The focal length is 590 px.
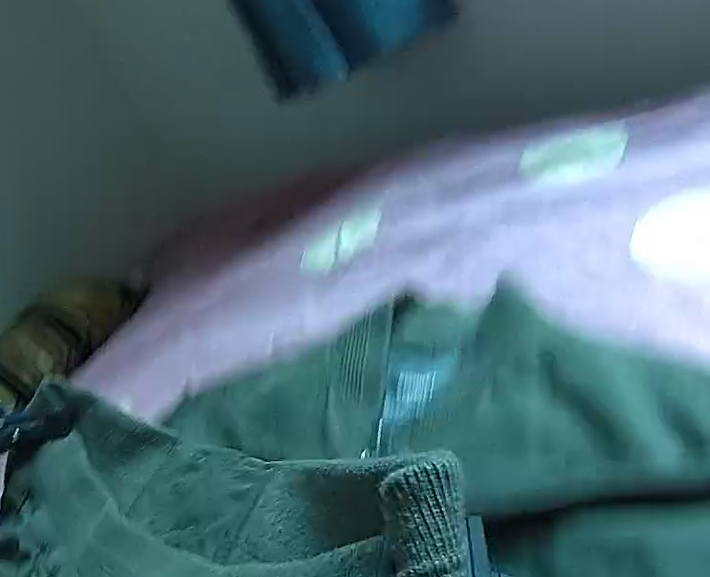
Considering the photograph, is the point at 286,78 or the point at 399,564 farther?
the point at 286,78

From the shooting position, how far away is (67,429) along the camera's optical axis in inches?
13.04

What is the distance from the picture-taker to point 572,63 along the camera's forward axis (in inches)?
26.50

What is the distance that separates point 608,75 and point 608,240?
0.374 metres

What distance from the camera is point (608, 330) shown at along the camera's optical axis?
31.4cm

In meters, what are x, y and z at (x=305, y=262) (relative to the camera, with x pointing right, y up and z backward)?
(-0.055, 0.029, -0.653)

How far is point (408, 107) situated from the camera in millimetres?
865

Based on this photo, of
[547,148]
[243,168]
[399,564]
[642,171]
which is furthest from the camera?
[243,168]

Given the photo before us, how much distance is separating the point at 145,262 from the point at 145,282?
0.776ft

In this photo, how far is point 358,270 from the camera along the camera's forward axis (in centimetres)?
56.7

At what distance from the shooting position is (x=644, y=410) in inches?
9.73

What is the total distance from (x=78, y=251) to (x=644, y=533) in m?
1.257

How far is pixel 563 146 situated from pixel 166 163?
3.368 feet

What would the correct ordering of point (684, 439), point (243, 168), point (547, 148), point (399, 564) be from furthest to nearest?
point (243, 168), point (547, 148), point (684, 439), point (399, 564)

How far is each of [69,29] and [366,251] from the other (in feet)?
3.380

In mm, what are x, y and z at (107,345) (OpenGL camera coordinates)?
(-376, -74, -835)

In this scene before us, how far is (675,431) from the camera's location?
22.8 cm

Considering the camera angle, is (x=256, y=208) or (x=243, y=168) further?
(x=243, y=168)

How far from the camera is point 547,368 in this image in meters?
0.305

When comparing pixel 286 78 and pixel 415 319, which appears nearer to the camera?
pixel 415 319

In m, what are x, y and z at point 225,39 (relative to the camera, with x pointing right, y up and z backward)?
(-0.243, 0.457, -0.993)

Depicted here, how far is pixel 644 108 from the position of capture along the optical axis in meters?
0.536

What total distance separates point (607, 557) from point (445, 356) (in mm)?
192
